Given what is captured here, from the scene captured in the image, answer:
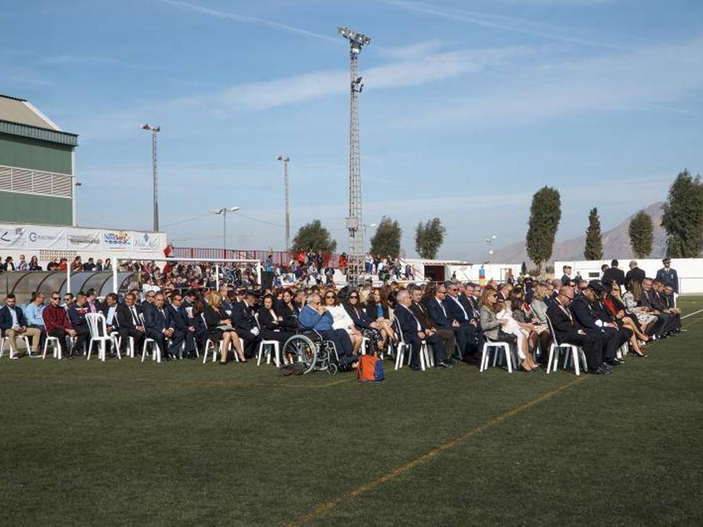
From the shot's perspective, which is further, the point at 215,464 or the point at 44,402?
the point at 44,402

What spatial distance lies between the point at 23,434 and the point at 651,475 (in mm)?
5988

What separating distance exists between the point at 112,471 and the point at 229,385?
5182mm

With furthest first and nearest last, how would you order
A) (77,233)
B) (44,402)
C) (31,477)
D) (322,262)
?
(322,262) → (77,233) → (44,402) → (31,477)

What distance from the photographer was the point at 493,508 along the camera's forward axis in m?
5.46

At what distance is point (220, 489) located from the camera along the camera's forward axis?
608 centimetres

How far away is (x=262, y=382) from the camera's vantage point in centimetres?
1212

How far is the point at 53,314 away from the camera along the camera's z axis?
671 inches

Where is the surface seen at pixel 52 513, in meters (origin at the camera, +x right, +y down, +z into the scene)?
(-2.00, 1.67, 5.59)

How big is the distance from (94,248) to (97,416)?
92.8 feet

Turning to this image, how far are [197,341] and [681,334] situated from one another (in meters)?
10.9

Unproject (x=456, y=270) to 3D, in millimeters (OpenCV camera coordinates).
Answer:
(7434, 520, 58718)

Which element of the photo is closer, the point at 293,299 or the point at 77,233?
the point at 293,299

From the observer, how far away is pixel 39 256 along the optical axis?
3333cm

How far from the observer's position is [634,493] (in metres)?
5.73

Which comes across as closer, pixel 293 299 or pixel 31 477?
pixel 31 477

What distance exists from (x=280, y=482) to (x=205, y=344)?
9662mm

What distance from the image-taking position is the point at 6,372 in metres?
14.1

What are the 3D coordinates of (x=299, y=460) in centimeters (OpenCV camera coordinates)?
(-44, 164, 692)

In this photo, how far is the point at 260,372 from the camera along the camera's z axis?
43.7 ft

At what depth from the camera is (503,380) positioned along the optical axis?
11731 mm

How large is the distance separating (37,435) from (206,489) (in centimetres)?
305

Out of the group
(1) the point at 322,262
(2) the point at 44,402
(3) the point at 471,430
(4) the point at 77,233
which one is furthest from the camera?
(1) the point at 322,262
